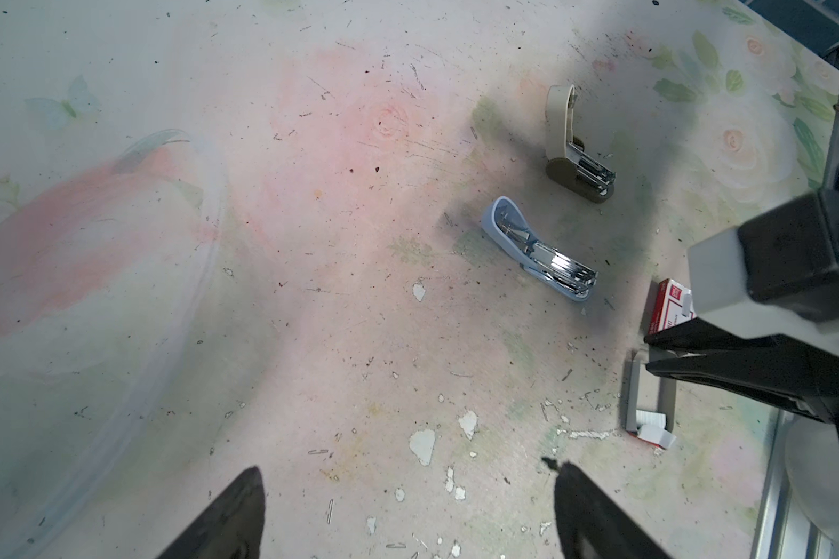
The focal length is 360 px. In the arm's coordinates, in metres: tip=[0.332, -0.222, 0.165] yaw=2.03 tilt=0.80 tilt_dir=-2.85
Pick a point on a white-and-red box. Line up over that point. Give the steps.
White-and-red box: pixel (674, 305)
Where the gripper would land: (364, 433)
Offset right in the image ≈ 0.251 m
Offset up in the image ≈ 0.085 m
Image right, in the arm's axes = (cos(yaw), sin(yaw)) = (cos(2.03), sin(2.03)) = (-0.443, 0.896)
Image up, in the arm's axes = (-sin(yaw), cos(yaw)) = (-0.896, -0.443)
Move = offset right * image right + offset up * image up = 0.251 * (-0.443, 0.896) + 0.085 * (-0.896, -0.443) = (-0.187, 0.187) m
Target = tip + move = (0.332, -0.222) + (-0.187, 0.187) = (0.145, -0.035) m
Distance to move = sqrt((-0.187)^2 + 0.187^2) = 0.264 m
Already lined up (within 0.02 m)? 0.264 >= 0.02, so no
